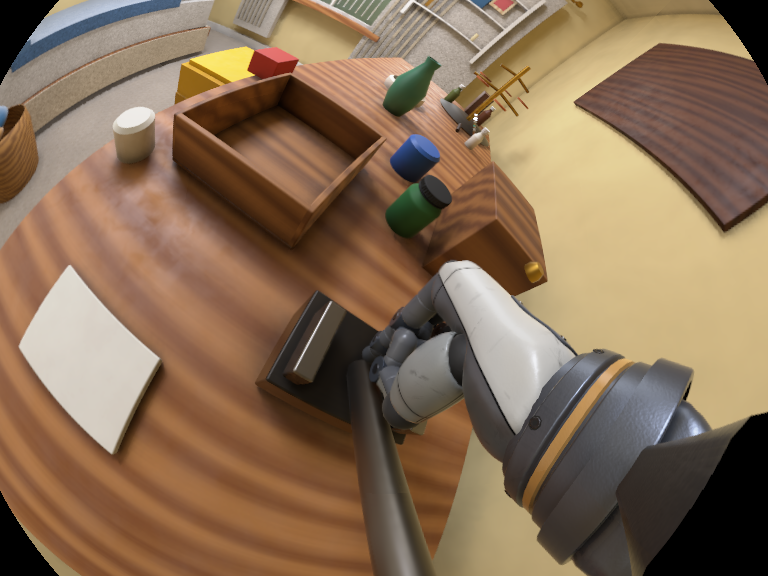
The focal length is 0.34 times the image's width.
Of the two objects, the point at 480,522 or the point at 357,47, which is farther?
the point at 357,47

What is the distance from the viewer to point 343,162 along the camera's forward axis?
373 mm

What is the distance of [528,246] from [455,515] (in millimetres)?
481

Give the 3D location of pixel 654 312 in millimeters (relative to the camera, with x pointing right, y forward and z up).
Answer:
(441, 261, -40)

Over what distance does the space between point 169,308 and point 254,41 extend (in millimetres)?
3318

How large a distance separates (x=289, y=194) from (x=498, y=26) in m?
2.33

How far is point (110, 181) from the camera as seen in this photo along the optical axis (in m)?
0.16

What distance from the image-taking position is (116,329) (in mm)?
133

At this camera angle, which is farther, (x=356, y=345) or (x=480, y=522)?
(x=480, y=522)

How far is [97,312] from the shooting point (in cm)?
12.4

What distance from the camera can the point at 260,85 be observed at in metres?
0.26

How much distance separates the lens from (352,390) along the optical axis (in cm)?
15.7

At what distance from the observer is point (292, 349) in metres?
0.17

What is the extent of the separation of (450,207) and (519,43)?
7.404ft

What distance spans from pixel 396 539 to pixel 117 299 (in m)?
0.27

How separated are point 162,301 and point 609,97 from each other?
54.30 inches

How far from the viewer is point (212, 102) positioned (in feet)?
0.66

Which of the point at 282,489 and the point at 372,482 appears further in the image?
the point at 282,489

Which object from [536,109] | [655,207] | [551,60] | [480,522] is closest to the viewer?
[480,522]

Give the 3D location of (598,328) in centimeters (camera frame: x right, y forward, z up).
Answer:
(38.2, 35.3, -7.2)

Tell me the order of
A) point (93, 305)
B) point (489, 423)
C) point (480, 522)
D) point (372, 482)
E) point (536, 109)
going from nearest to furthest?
point (489, 423) → point (372, 482) → point (93, 305) → point (480, 522) → point (536, 109)

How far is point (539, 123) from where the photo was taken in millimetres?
1024

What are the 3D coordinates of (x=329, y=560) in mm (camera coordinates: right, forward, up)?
(-54, 154, -271)
